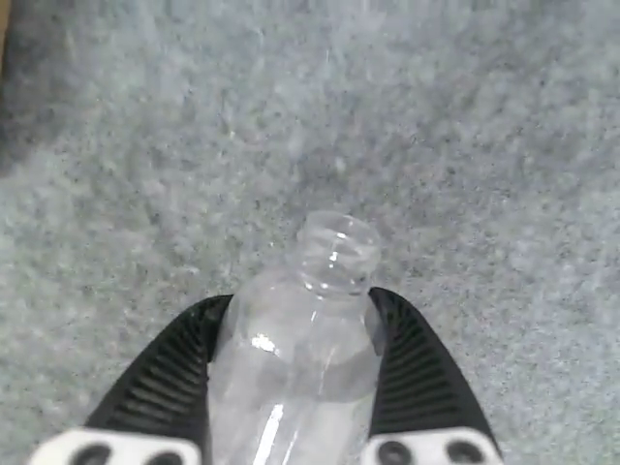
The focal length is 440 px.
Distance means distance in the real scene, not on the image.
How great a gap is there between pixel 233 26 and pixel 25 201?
3.56 inches

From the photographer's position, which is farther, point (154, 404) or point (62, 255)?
point (62, 255)

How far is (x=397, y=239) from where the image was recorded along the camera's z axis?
0.533 feet

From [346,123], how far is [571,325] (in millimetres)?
126

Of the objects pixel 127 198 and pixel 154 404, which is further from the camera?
pixel 127 198

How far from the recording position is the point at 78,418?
6.83 inches

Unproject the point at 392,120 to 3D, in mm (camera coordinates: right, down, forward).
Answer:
(25, -39, 151)

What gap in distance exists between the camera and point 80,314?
16.0 cm

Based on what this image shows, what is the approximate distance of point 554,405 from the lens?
19.2 centimetres

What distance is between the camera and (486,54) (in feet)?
0.487

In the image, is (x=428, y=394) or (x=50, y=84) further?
(x=50, y=84)

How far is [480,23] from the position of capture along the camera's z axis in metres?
0.146

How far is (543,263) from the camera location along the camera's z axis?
172 millimetres

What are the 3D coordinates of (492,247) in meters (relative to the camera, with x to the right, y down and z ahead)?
(0.067, 0.005, 0.168)

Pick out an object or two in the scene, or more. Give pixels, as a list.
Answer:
- uncapped bottle (334, 254)

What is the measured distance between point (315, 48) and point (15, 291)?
0.440 feet

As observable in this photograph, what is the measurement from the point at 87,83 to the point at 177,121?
2.9 centimetres

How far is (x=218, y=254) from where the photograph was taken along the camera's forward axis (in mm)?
158
